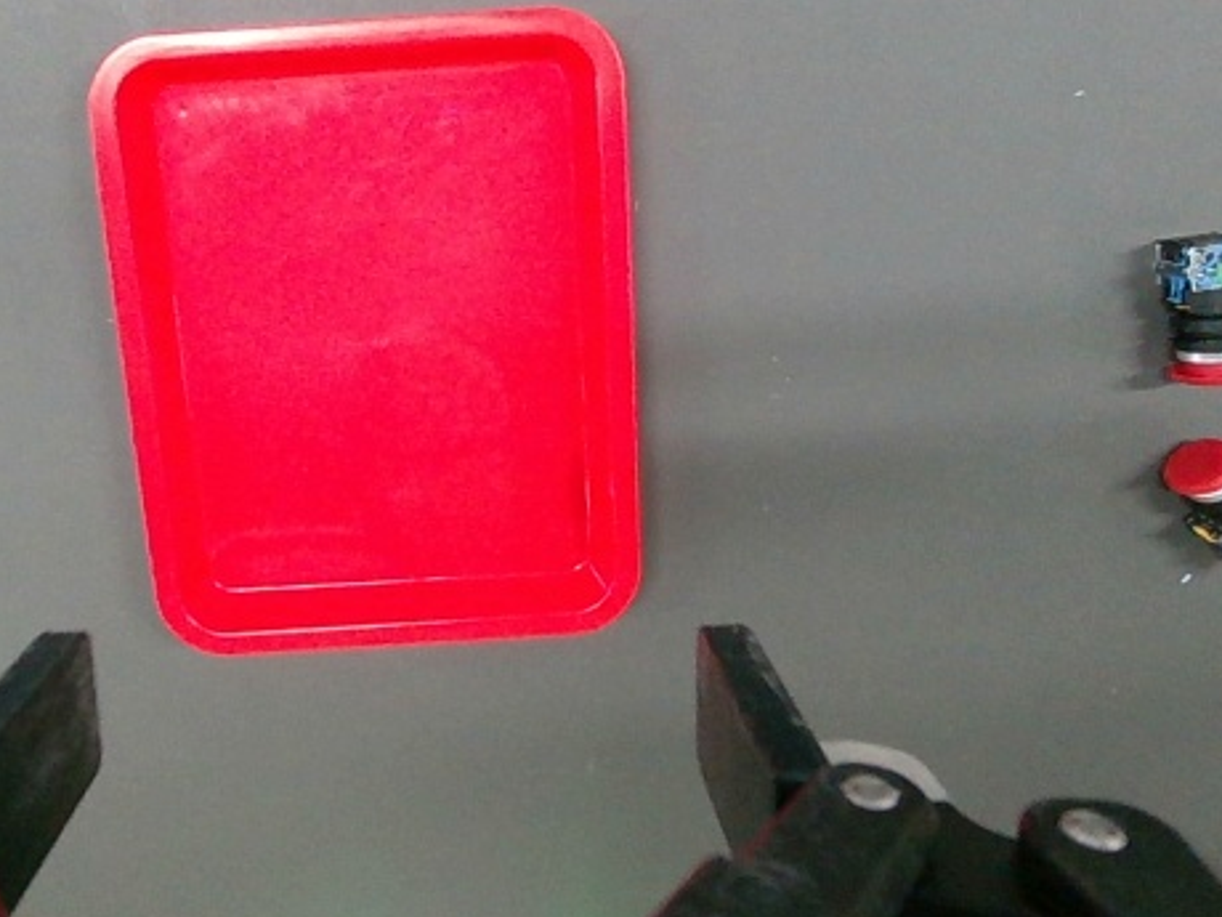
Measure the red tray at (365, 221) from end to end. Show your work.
Actual size ≈ 33.1 cm
Edges: (351, 24), (396, 642)
Size in the image = √((396 − 351)² + (642 − 24)²) = 620 px
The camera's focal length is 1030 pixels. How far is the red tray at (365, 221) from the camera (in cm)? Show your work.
Distance = focal length × actual size / size in the image = 1030 × 33.1 / 620 = 55.0 cm
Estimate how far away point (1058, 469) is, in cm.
57.8
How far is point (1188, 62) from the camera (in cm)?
53.3
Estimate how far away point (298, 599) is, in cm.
58.4
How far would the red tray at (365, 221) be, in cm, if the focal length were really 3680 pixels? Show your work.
Distance = focal length × actual size / size in the image = 3680 × 33.1 / 620 = 196.5 cm
